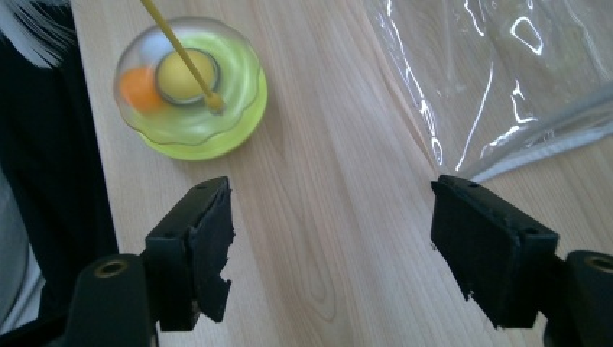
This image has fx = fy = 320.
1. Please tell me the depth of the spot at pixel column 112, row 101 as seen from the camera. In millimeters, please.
228 millimeters
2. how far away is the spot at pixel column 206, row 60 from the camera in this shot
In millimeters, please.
178 millimeters
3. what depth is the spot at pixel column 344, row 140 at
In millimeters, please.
239 millimeters
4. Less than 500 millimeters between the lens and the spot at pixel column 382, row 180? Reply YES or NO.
YES
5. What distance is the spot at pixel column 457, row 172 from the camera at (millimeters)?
242 millimeters
